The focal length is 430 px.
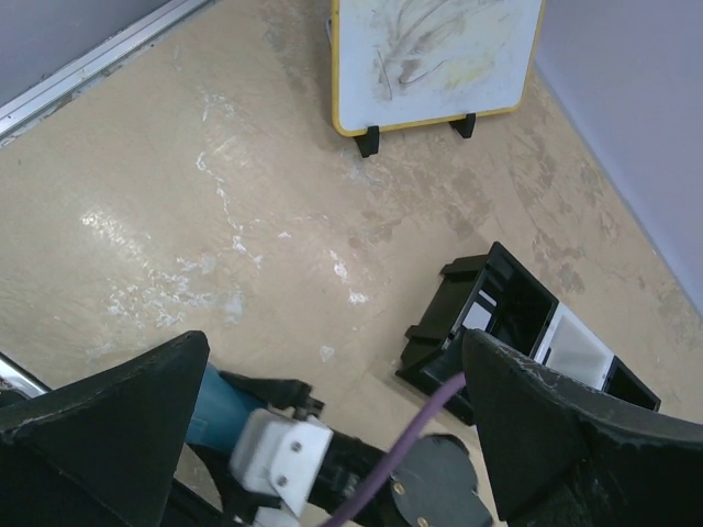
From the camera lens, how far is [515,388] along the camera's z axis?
0.329ft

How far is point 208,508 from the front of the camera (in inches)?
15.60

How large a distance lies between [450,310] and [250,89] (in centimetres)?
31.7

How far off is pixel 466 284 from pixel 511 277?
6.8 centimetres

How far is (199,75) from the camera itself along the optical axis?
0.423 m

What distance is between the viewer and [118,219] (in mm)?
384

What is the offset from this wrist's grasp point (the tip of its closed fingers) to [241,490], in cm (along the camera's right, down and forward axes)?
(-5.9, 10.5, 9.9)

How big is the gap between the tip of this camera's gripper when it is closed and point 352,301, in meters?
0.330

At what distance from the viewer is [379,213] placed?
501 millimetres

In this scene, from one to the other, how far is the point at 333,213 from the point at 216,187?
12.6cm

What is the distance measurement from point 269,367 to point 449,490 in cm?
23.3

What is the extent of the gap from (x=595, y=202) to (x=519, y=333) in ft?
0.965

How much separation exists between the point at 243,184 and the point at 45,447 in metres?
0.388

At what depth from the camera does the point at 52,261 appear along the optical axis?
36.0cm

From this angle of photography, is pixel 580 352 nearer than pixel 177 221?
No

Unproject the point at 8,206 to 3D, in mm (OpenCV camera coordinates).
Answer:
(-289, -50, 349)

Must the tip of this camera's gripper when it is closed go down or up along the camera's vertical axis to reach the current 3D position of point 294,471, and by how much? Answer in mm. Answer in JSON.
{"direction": "down", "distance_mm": 97}

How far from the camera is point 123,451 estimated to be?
0.092 meters

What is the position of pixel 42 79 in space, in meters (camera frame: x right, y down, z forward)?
(-0.283, -0.169, 0.380)

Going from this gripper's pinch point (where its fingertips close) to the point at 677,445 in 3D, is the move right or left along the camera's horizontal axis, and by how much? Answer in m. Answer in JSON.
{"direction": "right", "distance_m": 0.047}

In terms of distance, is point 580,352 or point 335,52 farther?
point 580,352

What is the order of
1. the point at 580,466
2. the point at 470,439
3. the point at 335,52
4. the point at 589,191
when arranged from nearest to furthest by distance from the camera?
the point at 580,466 → the point at 335,52 → the point at 470,439 → the point at 589,191

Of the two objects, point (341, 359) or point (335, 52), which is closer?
point (335, 52)

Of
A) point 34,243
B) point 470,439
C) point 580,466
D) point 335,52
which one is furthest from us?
point 470,439

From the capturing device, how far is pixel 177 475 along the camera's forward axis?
0.390 m

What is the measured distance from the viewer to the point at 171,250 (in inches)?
15.79

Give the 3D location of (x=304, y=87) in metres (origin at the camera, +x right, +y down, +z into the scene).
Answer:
(-0.058, -0.199, 0.471)
